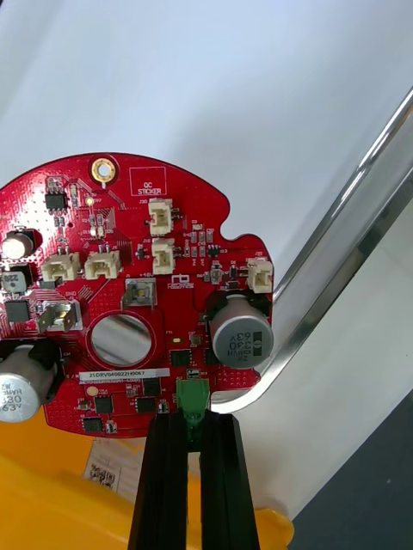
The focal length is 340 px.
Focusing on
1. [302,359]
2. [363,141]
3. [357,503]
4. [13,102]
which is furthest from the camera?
[357,503]

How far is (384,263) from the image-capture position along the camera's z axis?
0.749 ft

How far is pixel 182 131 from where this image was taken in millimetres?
192

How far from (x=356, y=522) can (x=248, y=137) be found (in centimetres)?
39.6

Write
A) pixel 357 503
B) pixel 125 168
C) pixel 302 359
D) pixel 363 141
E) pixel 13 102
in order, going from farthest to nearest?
pixel 357 503
pixel 302 359
pixel 363 141
pixel 13 102
pixel 125 168

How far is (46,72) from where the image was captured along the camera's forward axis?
0.585 ft

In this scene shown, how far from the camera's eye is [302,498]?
0.914 ft

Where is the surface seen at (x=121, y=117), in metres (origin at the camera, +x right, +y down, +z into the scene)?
(-0.043, -0.083, 0.187)

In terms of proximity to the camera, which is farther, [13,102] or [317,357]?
[317,357]

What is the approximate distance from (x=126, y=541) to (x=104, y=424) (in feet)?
0.357

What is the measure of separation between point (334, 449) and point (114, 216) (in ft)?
0.882

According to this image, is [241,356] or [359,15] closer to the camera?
[241,356]

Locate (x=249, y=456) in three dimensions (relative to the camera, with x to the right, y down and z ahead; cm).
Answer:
(3.9, 14.8, 26.1)

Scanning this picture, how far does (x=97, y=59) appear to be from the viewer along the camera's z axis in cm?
17.9

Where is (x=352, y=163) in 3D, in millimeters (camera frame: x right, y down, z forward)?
(95, -63, 206)

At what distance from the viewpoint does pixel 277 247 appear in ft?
0.704

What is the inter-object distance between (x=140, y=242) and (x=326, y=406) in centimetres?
22.3

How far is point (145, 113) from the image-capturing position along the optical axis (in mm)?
188

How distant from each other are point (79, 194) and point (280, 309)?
15.3cm

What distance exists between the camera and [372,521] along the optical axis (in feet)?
1.157

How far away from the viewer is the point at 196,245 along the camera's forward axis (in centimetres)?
10.3

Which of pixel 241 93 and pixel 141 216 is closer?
pixel 141 216

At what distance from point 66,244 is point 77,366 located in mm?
41
